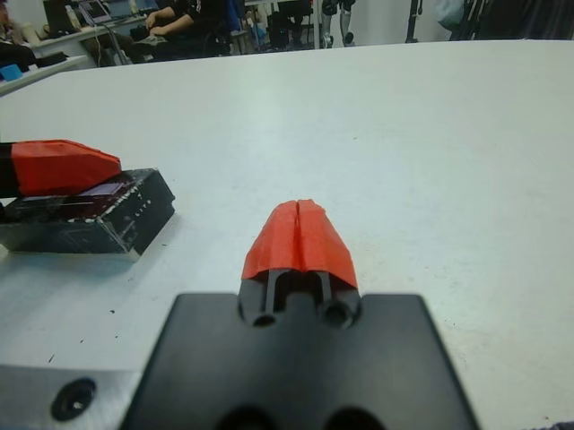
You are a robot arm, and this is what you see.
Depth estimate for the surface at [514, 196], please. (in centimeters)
Approx. 17.1 cm

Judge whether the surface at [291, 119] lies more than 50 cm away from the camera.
No

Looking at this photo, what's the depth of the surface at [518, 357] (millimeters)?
Approx. 98 mm

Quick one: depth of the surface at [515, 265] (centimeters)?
Approx. 13.0 cm

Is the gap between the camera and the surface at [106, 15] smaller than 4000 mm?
Yes

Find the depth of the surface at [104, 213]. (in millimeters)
Approx. 142 mm

